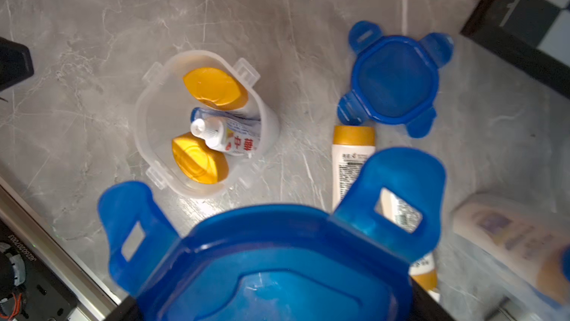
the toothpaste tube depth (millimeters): 178
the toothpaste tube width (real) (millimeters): 27
